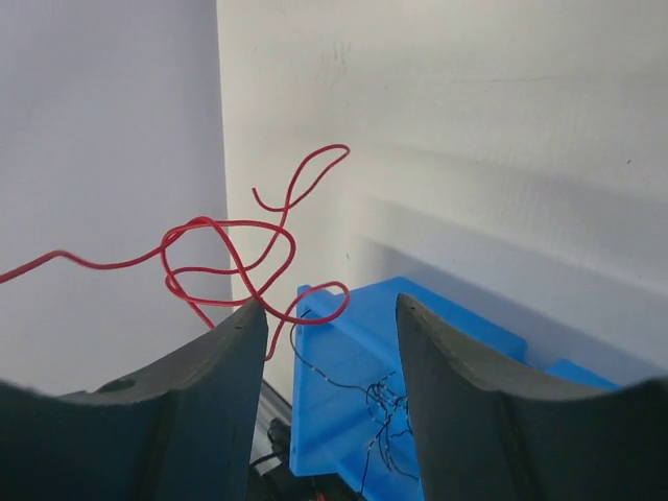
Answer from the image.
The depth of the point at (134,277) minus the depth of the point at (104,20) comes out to twelve centimetres.
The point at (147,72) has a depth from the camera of fifty-nine centimetres.
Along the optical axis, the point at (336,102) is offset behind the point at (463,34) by twelve centimetres.
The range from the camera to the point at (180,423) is seven centimetres.
